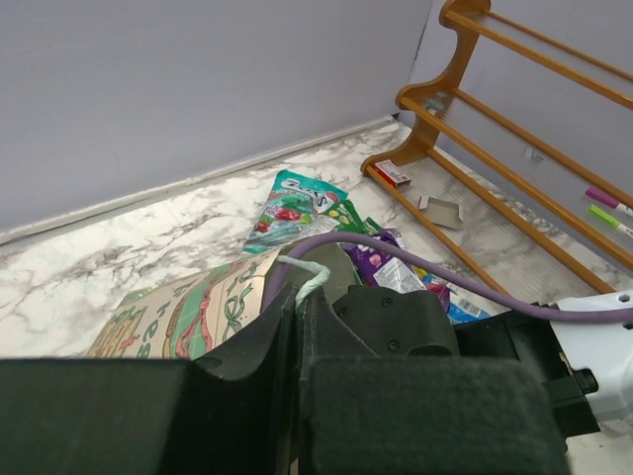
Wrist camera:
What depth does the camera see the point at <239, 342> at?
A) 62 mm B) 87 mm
B) 87 mm
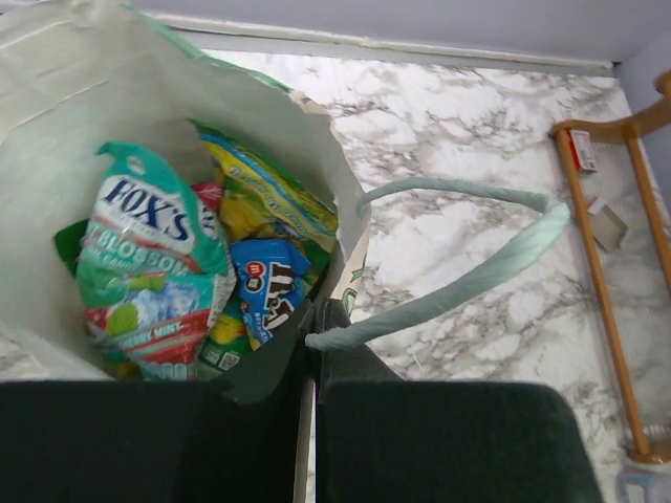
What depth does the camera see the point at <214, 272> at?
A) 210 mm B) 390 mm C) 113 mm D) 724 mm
A) 210 mm
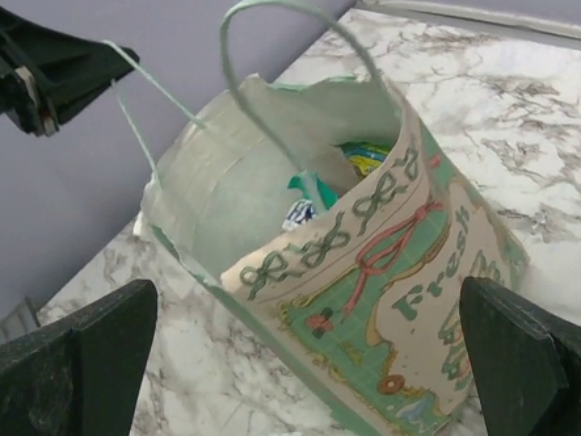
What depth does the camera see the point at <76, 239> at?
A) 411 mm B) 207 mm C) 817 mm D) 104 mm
C) 817 mm
